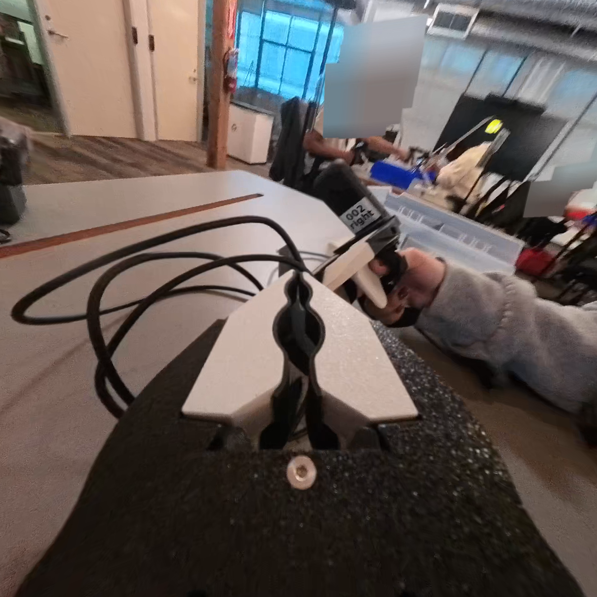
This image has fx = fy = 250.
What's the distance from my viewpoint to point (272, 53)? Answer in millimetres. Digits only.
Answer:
4782
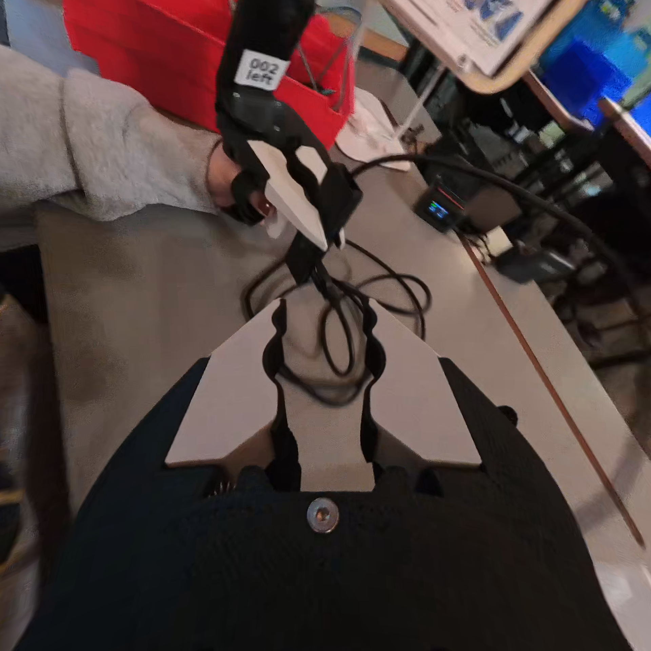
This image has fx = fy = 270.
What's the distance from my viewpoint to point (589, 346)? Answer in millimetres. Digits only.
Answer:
2109
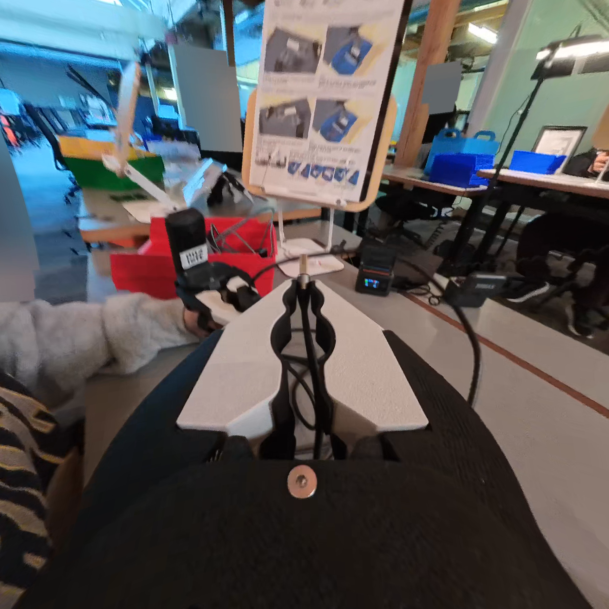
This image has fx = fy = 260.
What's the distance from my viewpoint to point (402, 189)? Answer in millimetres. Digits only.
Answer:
1998
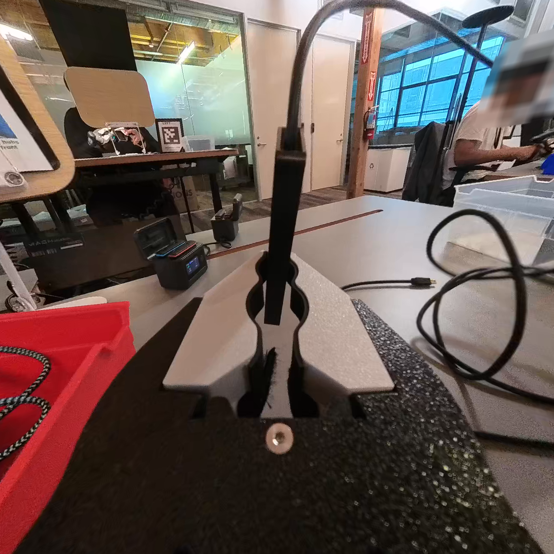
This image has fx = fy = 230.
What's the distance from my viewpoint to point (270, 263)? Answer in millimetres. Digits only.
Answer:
111
